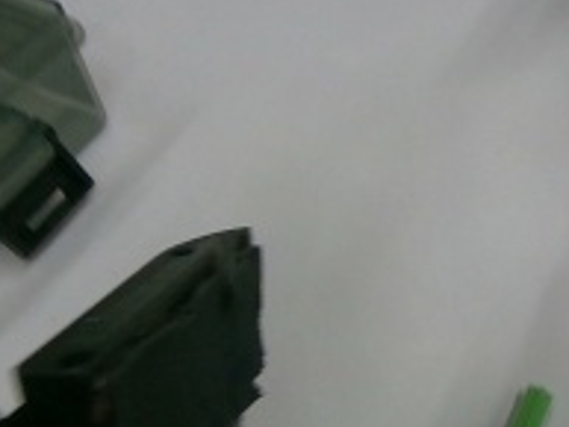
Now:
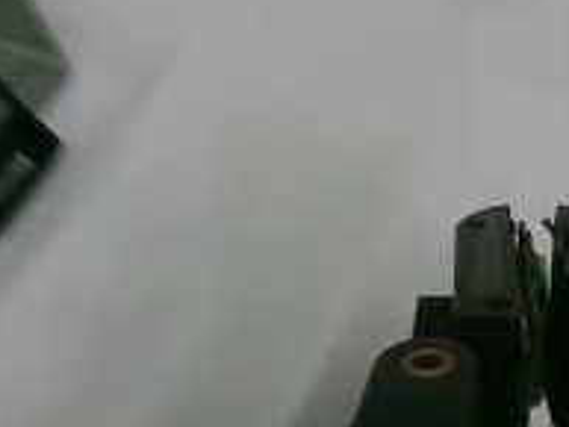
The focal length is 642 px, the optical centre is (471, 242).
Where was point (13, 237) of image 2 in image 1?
[43, 261]
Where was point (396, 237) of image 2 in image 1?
[375, 281]
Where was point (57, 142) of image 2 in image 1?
[89, 182]
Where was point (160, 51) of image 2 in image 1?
[185, 108]
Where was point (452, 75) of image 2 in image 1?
[437, 142]
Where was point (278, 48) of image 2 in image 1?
[287, 111]
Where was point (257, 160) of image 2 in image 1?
[260, 207]
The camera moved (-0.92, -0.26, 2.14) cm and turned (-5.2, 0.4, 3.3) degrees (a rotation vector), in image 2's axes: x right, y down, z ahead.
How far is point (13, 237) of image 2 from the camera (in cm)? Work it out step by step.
Match in image 1: (43, 261)
Lens distortion: too large to triangulate
Estimated depth ≈ 14.4 cm
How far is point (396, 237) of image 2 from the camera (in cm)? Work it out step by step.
Match in image 1: (375, 281)
Lens distortion: small
With the camera's turn undone = (375, 281) rotated by (5.2, -0.4, -3.3) degrees = (371, 228)
Parallax in x = 371 - 396 = -25 px
Pixels from centre = 371 - 471 = -100 px
Depth = (focal length × move right - pixels from centre × move ahead) / parallax = (642 × (-0.92) - (-100) × 2.14) / (-25) = (-590.64 - (-214)) / (-25) = -376.64 / (-25) = 15.1 cm
